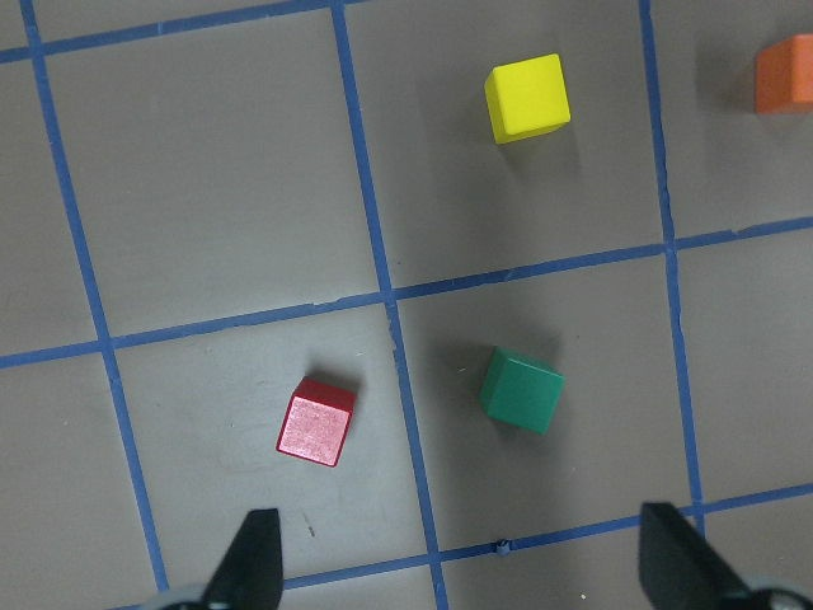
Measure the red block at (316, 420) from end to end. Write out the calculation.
Real span ≈ 6.1 cm
Edge pixels: (305, 459), (328, 385)
Apparent span = sqrt((328 - 305)^2 + (459 - 385)^2) = 77 px
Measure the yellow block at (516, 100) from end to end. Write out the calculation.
Real span ≈ 5.9 cm
Edge pixels: (488, 107), (566, 90)
Apparent span = sqrt((566 - 488)^2 + (107 - 90)^2) = 80 px
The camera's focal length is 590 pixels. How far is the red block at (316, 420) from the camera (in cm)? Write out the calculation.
Depth = focal length * real span / apparent span = 590 * 6.1 / 77 = 46.7 cm
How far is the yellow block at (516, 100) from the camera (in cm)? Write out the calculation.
Depth = focal length * real span / apparent span = 590 * 5.9 / 80 = 43.5 cm
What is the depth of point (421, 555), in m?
0.527
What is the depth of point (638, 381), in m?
0.512
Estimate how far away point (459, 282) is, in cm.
49.4
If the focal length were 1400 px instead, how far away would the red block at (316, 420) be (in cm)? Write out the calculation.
Depth = focal length * real span / apparent span = 1400 * 6.1 / 77 = 110.9 cm
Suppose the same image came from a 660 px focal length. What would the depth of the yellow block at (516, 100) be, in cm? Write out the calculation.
Depth = focal length * real span / apparent span = 660 * 5.9 / 80 = 48.7 cm
